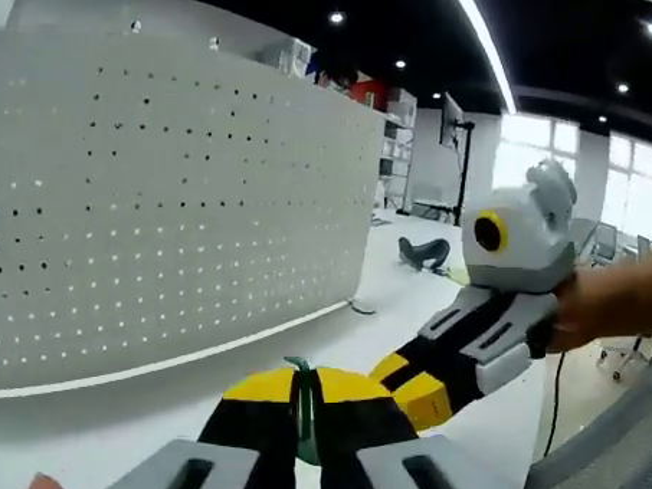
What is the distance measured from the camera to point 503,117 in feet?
15.55

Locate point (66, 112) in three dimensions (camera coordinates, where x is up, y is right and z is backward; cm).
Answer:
(11.1, -22.2, -17.2)

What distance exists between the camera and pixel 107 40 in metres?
0.17

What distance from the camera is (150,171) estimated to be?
0.838 feet

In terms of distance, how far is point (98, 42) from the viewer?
16.8 centimetres

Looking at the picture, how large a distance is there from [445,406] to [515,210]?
0.371ft

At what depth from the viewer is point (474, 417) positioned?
30.4 cm

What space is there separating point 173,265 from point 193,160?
0.12 metres

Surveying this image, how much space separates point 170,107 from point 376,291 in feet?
1.86

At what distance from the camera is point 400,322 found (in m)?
0.55

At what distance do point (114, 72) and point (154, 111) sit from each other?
0.06 m

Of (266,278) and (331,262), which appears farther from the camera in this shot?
(331,262)

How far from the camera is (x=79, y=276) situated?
8.77 inches

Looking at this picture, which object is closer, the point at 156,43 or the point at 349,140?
the point at 156,43

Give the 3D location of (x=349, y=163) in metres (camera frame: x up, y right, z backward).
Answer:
(0.132, 0.039, -0.483)

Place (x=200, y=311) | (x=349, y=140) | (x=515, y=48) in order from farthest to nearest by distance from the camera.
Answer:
(x=515, y=48)
(x=349, y=140)
(x=200, y=311)

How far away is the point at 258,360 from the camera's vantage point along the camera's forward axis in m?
0.38

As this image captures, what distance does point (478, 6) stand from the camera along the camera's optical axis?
5.622 ft

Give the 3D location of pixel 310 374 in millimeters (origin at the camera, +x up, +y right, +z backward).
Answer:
(-52, -6, -113)

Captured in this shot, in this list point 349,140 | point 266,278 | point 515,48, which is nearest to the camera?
point 266,278

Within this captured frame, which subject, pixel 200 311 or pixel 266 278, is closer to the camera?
pixel 200 311

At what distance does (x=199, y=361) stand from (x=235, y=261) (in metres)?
0.14

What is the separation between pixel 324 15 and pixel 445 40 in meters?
1.65
